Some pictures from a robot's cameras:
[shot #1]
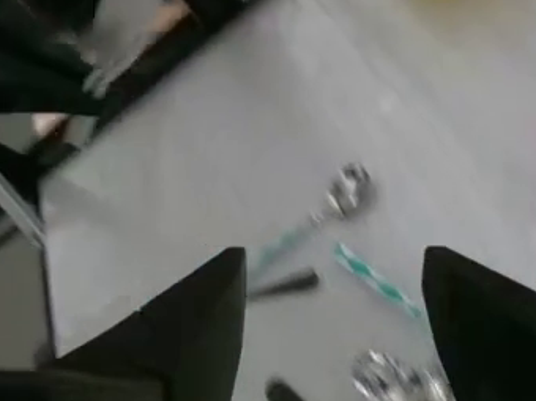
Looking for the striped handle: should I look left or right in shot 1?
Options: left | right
right
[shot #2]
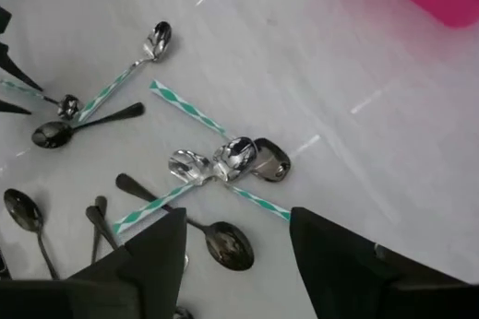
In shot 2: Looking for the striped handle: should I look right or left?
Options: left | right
left
